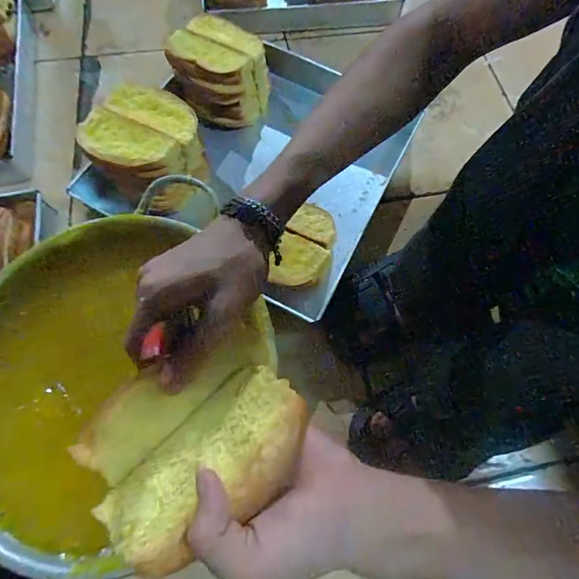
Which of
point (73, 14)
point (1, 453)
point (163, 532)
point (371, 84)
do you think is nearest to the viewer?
point (163, 532)

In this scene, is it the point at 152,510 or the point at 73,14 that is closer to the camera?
the point at 152,510

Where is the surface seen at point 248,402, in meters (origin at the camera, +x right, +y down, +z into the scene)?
(-0.027, 0.071, 0.274)

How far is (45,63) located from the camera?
709 millimetres

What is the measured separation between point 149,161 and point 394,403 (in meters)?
0.427

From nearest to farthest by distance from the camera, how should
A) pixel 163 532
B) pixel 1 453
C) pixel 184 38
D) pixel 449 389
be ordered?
pixel 163 532
pixel 1 453
pixel 449 389
pixel 184 38

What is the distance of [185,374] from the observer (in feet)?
0.878

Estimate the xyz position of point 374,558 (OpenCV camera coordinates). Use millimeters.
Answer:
(50, 151, 250)

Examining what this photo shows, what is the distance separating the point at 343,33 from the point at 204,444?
2.639 ft

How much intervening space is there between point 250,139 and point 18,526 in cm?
56.9

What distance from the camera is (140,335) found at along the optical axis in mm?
258

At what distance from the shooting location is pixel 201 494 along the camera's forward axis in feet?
0.797

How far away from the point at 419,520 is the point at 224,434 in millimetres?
130

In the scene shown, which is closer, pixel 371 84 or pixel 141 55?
pixel 371 84

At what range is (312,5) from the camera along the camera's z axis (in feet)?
2.215

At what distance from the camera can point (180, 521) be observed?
0.793 feet

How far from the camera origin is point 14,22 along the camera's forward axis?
0.650 metres

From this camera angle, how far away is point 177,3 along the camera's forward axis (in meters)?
0.750

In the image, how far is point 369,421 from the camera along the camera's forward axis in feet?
1.654

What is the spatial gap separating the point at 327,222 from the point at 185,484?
376 millimetres

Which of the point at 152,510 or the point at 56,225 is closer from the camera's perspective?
the point at 152,510

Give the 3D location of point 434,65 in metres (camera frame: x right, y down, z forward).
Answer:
(0.120, -0.185, 0.291)

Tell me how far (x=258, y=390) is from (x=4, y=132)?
1.954ft
